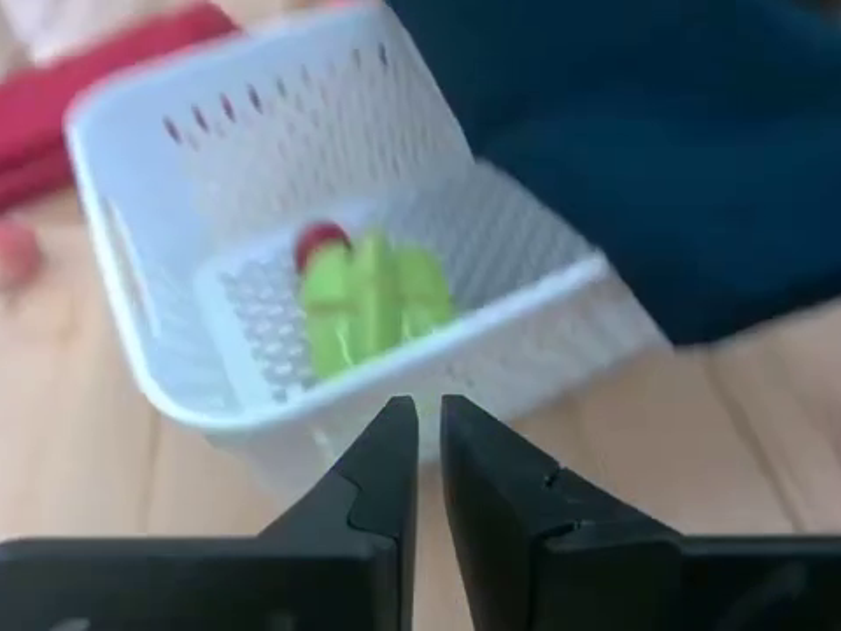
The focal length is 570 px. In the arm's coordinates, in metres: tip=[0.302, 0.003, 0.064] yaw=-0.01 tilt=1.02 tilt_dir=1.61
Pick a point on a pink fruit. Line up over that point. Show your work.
Pink fruit: pixel (4, 248)
Spot straight below the gripper: (422, 545)
Offset right in the picture ≈ -0.181 m
Offset up in the picture ≈ 0.127 m
Picture right, in the arm's axes = (cos(yaw), sin(yaw)) = (cos(-0.01), sin(-0.01)) = (1.000, -0.010)
Picture up, in the arm's axes = (-sin(yaw), cos(yaw)) = (0.010, 1.000)
Move = offset right * picture right + offset up * picture up = -0.181 * (1.000, -0.010) + 0.127 * (0.010, 1.000) = (-0.180, 0.129) m
Goal = tip + move = (0.302, 0.003) + (-0.180, 0.129) = (0.122, 0.132) m
Distance to move = sqrt((-0.180)^2 + 0.129^2) = 0.221 m
Lined up before the move (within 0.02 m)? 0.221 >= 0.02, so no
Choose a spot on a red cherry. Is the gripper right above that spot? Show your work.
Red cherry: pixel (323, 230)
Spot straight below the gripper: (422, 545)
Offset right in the picture ≈ -0.036 m
Offset up in the picture ≈ 0.125 m
Picture right, in the arm's axes = (cos(yaw), sin(yaw)) = (cos(-0.01), sin(-0.01)) = (1.000, -0.010)
Picture up, in the arm's axes = (-sin(yaw), cos(yaw)) = (0.010, 1.000)
Move = offset right * picture right + offset up * picture up = -0.036 * (1.000, -0.010) + 0.125 * (0.010, 1.000) = (-0.035, 0.125) m
Goal = tip + move = (0.302, 0.003) + (-0.035, 0.125) = (0.267, 0.128) m
Distance to move = sqrt((-0.035)^2 + 0.125^2) = 0.130 m
Lined up (within 0.02 m)? 0.130 >= 0.02, so no
